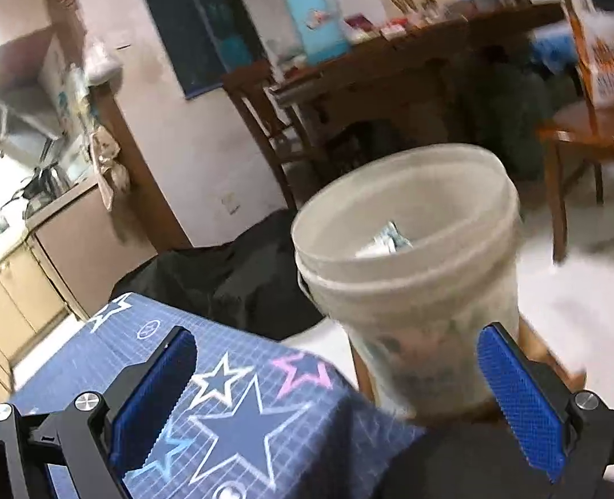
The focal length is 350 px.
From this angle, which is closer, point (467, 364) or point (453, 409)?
point (467, 364)

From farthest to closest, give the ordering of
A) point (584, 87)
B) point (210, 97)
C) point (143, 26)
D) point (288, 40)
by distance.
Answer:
point (288, 40) > point (210, 97) > point (143, 26) > point (584, 87)

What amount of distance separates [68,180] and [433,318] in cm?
204.6

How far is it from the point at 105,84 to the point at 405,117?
1.29 meters

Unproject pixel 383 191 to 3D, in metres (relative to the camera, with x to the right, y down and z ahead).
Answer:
(0.105, -0.079, 0.471)

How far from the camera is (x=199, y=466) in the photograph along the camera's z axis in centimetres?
22.4

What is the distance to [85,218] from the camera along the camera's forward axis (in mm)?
1418

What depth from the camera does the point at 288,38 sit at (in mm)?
1978

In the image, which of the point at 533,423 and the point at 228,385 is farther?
the point at 228,385

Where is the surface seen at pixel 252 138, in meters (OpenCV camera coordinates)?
(-0.309, -0.608, 1.862)

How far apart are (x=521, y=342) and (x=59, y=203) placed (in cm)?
173.0

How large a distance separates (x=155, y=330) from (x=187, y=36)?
1742mm

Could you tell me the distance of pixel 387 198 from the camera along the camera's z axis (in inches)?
18.64

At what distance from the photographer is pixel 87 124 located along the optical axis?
1382mm

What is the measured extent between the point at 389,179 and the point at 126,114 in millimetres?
1329

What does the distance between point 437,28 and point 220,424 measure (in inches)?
31.65

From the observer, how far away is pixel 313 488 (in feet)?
0.67

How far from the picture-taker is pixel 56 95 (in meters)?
1.60

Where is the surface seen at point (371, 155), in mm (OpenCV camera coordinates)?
(367, -532, 1925)

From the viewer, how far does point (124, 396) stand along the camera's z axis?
74 millimetres

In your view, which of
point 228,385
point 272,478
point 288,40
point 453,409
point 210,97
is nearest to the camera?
point 272,478

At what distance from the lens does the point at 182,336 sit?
0.340 feet

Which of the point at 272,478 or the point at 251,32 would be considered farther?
the point at 251,32
